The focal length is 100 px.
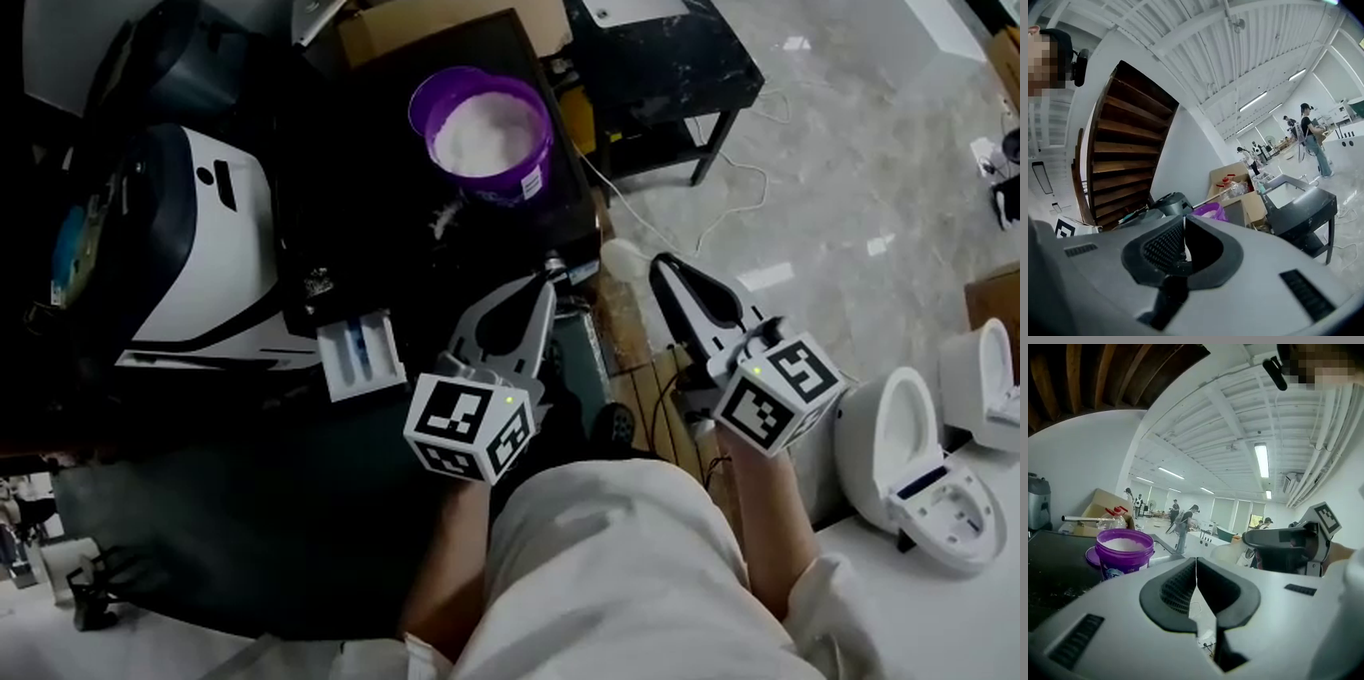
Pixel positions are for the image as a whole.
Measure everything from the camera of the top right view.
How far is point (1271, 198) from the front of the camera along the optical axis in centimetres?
91.4

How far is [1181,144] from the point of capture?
5.731ft

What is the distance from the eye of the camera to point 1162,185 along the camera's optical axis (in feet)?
6.383

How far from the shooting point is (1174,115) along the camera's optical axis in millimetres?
1681

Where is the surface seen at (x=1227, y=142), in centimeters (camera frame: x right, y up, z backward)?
(160.1, 131.1, -492.2)

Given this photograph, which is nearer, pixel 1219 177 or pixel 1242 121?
pixel 1219 177

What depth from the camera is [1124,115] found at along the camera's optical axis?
96.2cm

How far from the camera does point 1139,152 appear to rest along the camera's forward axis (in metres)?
1.383

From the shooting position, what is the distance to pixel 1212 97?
2049 millimetres

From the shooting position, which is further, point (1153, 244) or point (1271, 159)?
point (1271, 159)

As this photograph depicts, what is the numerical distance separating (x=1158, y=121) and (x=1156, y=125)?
0.063 metres

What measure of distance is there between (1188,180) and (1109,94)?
171.8cm

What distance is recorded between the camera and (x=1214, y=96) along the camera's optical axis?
80.05 inches

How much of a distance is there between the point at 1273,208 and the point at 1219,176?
0.864m

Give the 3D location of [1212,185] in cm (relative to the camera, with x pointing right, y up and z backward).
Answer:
(24.7, -25.5, -144.9)

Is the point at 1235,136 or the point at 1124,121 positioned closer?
the point at 1124,121

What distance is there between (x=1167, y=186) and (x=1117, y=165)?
1015 millimetres
